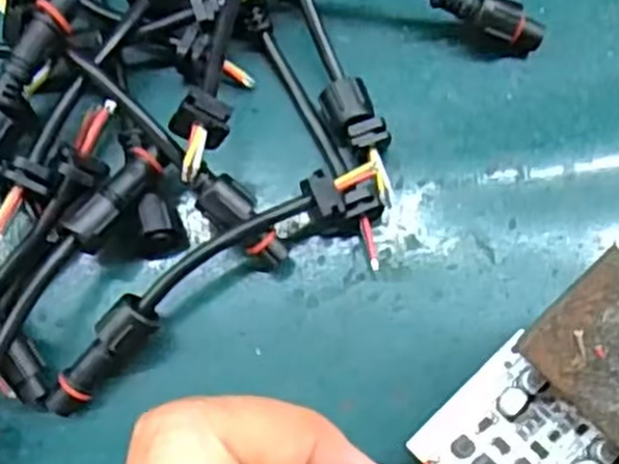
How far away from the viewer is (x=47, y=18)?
0.687 ft

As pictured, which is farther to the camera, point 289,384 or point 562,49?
point 562,49

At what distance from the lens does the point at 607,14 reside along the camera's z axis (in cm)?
24.0

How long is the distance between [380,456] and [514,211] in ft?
0.255

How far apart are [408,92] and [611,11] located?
0.065 m

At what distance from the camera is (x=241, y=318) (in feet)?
0.723

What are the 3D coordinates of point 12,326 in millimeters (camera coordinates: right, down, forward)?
(-74, 24, 204)

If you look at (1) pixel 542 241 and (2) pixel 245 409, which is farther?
(1) pixel 542 241

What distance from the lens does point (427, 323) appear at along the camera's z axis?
0.217m

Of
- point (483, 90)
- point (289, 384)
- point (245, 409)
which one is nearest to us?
point (245, 409)

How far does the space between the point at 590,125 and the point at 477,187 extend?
0.038m

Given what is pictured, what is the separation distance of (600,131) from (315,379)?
0.354ft

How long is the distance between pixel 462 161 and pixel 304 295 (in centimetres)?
5.9

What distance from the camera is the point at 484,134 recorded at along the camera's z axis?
0.232 meters

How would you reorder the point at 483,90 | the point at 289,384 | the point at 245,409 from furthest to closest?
the point at 483,90, the point at 289,384, the point at 245,409

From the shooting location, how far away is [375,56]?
23.9 cm

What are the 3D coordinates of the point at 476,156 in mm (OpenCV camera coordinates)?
(48, -21, 230)

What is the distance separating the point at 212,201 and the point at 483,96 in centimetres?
8.5

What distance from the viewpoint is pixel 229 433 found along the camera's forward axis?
0.147 m

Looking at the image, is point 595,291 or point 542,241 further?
point 542,241

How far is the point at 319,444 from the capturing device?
15.9 cm

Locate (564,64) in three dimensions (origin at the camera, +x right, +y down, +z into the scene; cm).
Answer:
(7.4, -4.8, 23.7)

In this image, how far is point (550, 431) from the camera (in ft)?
0.622
